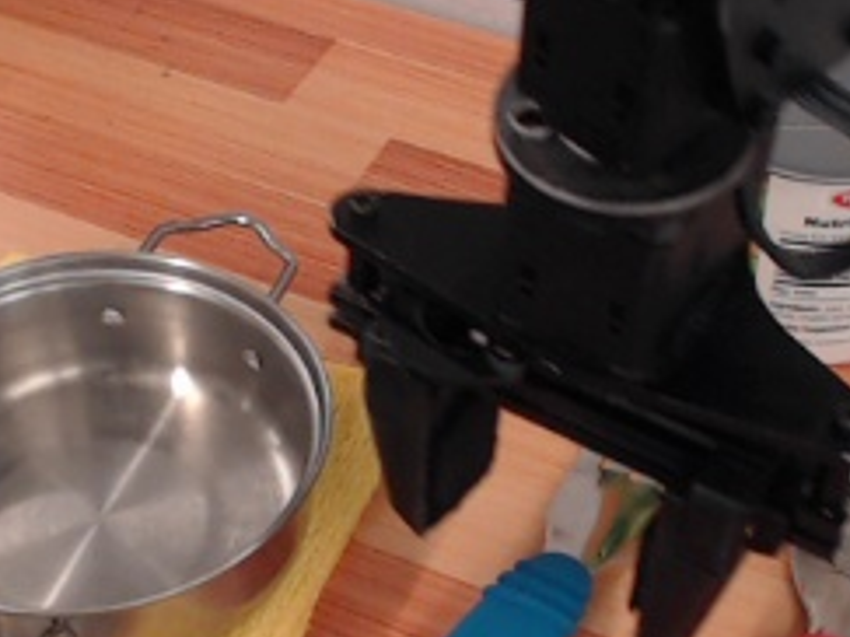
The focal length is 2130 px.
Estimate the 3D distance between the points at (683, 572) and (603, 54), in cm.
10.5
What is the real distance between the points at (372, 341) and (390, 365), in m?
0.005
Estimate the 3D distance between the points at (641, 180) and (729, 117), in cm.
1.6
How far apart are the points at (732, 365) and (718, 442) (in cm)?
1.4
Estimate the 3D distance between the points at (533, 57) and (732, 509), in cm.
8.6
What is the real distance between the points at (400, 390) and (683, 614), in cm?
6.4
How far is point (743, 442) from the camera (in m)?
0.36
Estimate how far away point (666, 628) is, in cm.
38.4
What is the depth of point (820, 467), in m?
0.35
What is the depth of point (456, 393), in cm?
39.1
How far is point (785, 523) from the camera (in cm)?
36.0
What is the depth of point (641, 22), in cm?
29.6
